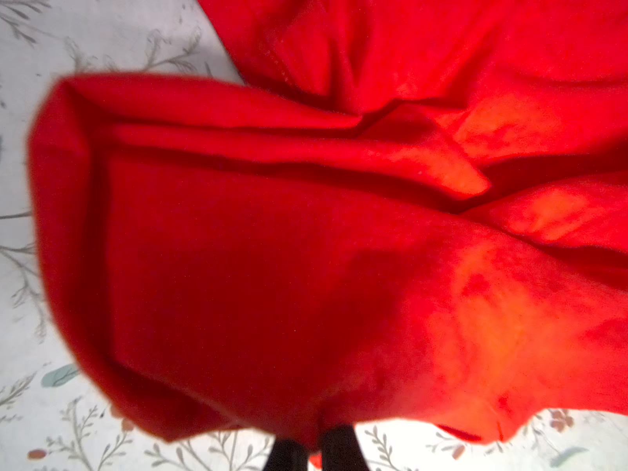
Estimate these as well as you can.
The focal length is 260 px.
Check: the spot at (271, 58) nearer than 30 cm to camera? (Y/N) Y
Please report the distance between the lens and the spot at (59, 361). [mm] About 138 mm from the camera.
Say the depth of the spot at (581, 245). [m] Depth: 0.137 m.
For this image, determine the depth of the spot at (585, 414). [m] Looks like 0.187 m.
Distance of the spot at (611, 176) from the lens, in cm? It's 13.5 cm away.
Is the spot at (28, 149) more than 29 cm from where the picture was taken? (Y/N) N
